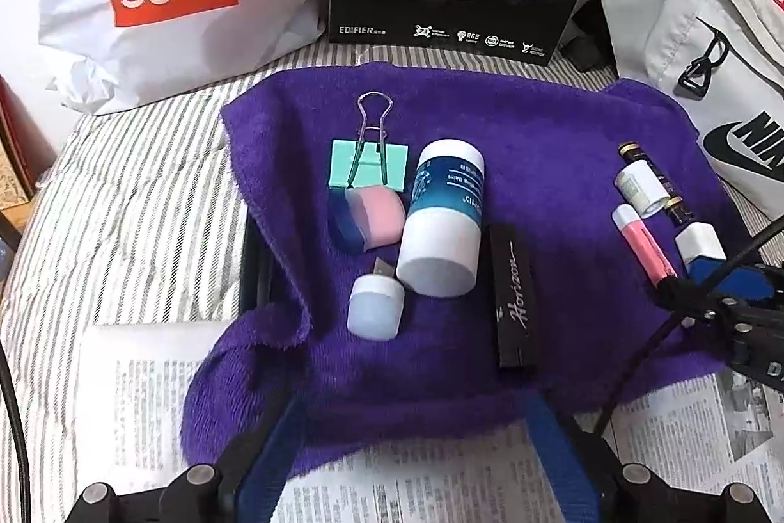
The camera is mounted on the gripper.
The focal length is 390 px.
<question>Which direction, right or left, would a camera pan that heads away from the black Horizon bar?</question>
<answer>left</answer>
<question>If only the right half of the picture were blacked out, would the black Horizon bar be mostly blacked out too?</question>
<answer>yes</answer>
